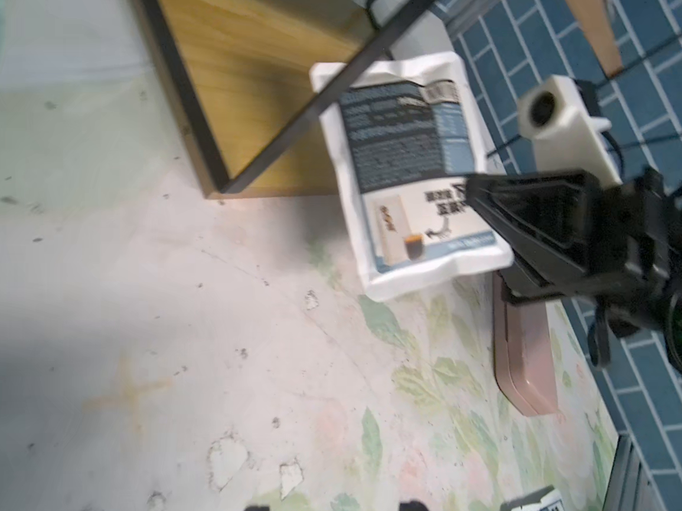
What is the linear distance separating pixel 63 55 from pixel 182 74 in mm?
52

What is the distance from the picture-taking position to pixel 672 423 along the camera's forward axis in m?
0.592

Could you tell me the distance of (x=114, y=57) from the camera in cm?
20.1

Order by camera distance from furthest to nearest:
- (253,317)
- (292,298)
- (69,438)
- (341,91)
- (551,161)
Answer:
(551,161), (292,298), (253,317), (341,91), (69,438)

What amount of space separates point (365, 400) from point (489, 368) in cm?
18.0

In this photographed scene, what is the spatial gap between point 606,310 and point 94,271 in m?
0.288

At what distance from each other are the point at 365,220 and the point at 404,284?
0.039 meters

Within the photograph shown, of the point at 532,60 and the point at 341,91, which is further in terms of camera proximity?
the point at 532,60

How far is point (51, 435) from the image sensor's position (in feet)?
0.418

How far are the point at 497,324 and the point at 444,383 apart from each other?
0.129 metres

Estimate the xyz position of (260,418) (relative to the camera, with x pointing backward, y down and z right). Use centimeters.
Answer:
(-18.4, 7.3, -3.8)

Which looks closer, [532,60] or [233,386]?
[233,386]

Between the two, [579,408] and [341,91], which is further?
[579,408]

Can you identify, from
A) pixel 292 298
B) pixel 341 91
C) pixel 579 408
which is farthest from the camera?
pixel 579 408

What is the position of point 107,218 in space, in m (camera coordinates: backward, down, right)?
(-0.168, -0.014, -0.099)

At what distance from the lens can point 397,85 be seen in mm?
236

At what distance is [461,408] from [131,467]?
0.247m

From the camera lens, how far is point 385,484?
0.224 m

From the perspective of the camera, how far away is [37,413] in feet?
0.417

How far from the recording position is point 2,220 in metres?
0.142

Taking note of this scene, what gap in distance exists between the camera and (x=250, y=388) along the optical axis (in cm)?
18.6

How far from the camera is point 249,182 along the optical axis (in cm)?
20.0

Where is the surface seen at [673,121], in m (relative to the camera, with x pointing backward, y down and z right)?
(-0.576, -0.172, 0.465)
